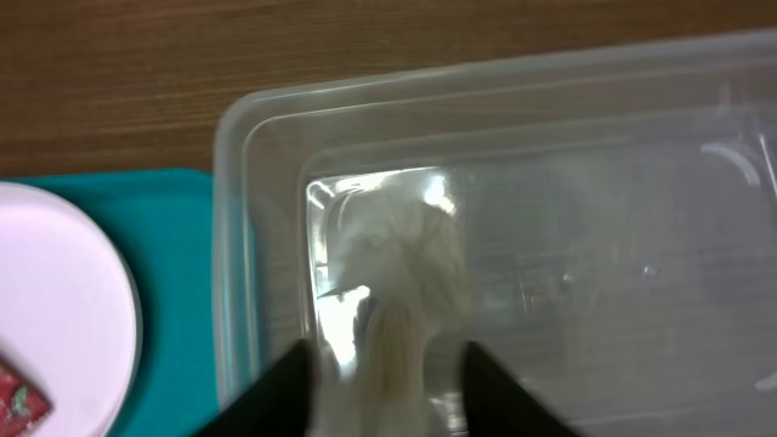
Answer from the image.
Q: Tell me how to nudge the arm so it's aiming right at the red wrapper. I need it in cm. Just the number. Positive means right and up.
A: -20.6, -12.0
Q: Are my finger tips less than 46 cm off from the plate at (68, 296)? Answer yes or no.
A: yes
Q: How far is the red wrapper in front of your fingers, counting only the gripper's forward direction? I need it in cm. Just the number.
A: 8.5
